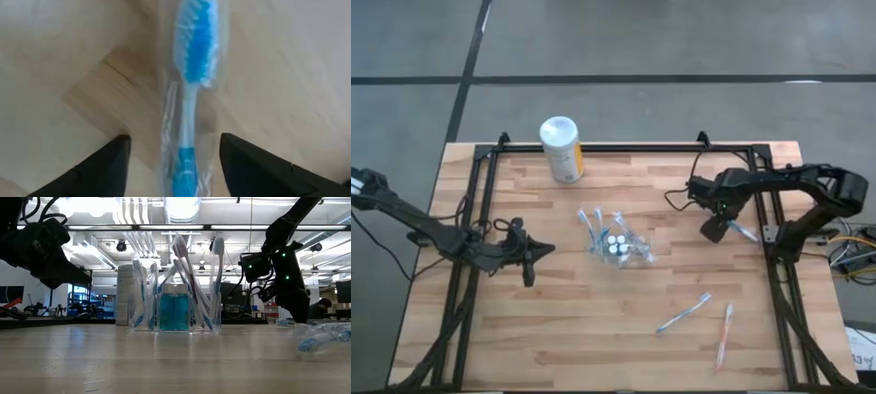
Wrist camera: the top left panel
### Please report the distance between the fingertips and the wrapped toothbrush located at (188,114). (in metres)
0.020

